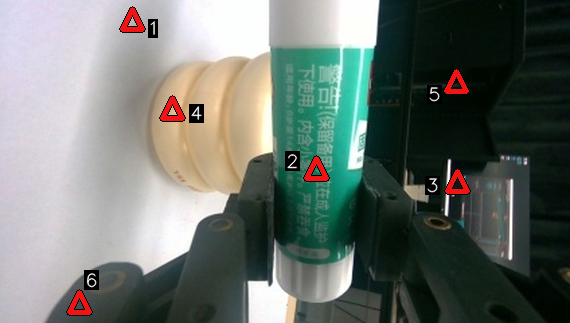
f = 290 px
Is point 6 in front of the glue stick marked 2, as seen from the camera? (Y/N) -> Y.
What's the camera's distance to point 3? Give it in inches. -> 58.2 inches.
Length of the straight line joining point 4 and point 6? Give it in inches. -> 6.3 inches.
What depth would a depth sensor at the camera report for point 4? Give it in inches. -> 7.5 inches.
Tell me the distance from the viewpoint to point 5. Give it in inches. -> 70.5 inches.
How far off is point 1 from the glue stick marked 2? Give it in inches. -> 7.3 inches.
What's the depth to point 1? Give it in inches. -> 7.6 inches.
